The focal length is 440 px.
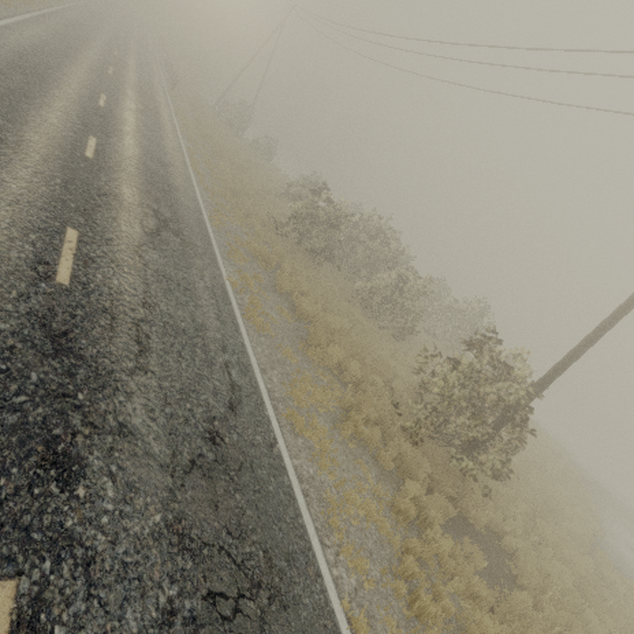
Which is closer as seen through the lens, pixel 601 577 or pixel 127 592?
pixel 127 592

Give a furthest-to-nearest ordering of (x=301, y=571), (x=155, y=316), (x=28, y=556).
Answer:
1. (x=155, y=316)
2. (x=301, y=571)
3. (x=28, y=556)

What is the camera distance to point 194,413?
6.36 meters

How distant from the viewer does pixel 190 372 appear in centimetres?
701

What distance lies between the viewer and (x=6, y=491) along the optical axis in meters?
3.98

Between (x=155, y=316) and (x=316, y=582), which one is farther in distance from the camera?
(x=155, y=316)

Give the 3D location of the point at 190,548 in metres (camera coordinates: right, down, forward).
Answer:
(-1.27, 2.32, 4.76)

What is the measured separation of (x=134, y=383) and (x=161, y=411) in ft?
1.74

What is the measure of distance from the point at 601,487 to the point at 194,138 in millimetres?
31242

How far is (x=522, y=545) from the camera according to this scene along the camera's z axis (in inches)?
426

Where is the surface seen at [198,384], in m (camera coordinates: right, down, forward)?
(-1.79, 0.99, 6.93)

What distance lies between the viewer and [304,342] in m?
11.8

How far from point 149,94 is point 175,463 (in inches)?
944

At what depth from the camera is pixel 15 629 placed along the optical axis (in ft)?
11.1

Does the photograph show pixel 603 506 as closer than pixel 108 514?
No

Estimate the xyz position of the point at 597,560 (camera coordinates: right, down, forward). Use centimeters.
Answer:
(862, 737, 1372)

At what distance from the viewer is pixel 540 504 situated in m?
14.0

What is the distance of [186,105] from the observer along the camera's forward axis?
31.7m

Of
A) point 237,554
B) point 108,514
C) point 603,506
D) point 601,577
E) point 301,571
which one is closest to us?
point 108,514

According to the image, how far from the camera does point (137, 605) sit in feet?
13.2

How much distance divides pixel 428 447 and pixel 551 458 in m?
11.8
